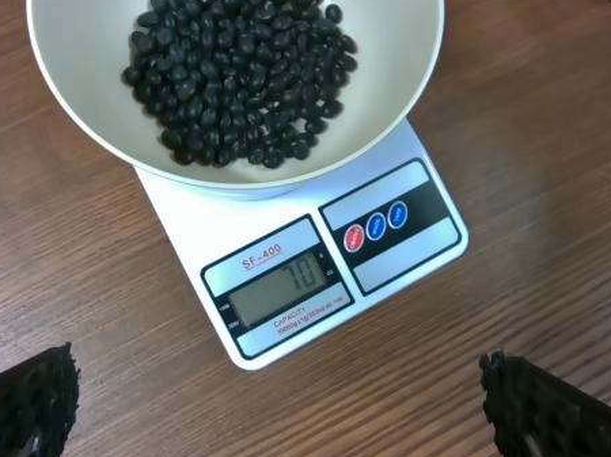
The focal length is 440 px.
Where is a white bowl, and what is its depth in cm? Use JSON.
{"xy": [87, 7], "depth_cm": 20.3}
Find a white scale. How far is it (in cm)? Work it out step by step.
Pixel: (295, 258)
Edge pixels: (187, 274), (426, 155)
Apparent span = sqrt((426 - 187)^2 + (274 - 155)^2) = 267 px
Actual span: about 15.1 cm
Depth = focal length * actual span / apparent span = 440 * 15.1 / 267 = 24.9 cm
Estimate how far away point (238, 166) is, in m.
0.23
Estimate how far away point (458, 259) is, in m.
0.27
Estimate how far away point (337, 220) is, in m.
0.25
